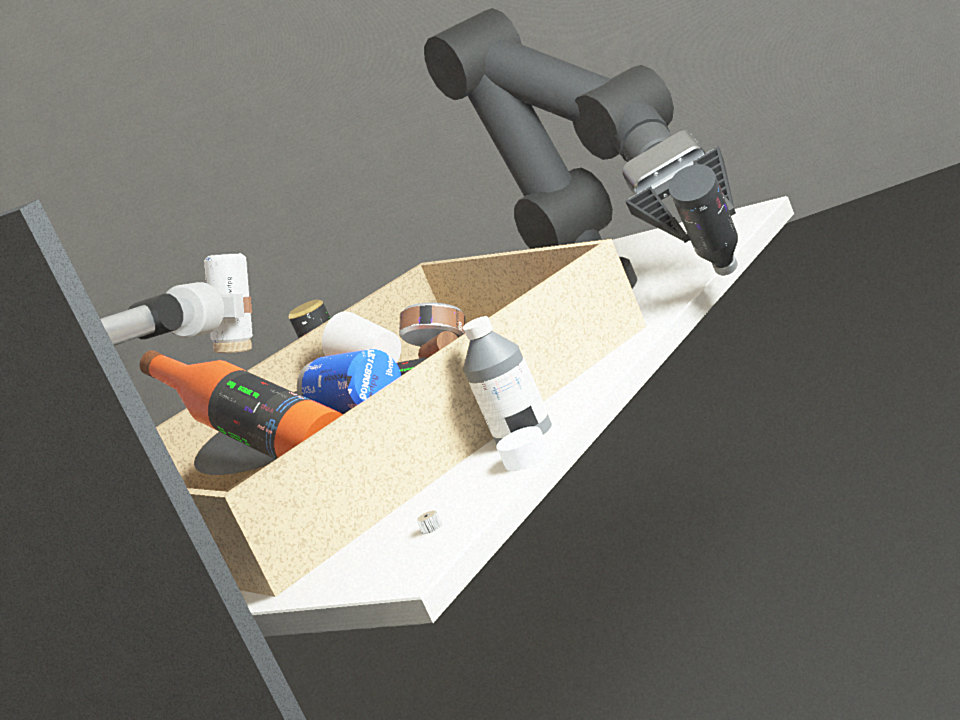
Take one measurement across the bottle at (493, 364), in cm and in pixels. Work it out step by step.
True size ≈ 12.9 cm
Opposite edges: (474, 320), (521, 428)
Size in pixels = √((521 − 474)² + (428 − 320)²) = 118 px
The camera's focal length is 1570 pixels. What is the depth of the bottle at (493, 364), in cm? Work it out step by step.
Depth = focal length × true size ÷ size in pixels = 1570 × 12.9 ÷ 118 = 171.6 cm
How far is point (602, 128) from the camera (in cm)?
200.3
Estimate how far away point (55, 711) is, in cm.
145.4
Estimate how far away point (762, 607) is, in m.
2.83
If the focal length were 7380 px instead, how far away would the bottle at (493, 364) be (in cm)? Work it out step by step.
Depth = focal length × true size ÷ size in pixels = 7380 × 12.9 ÷ 118 = 806.8 cm
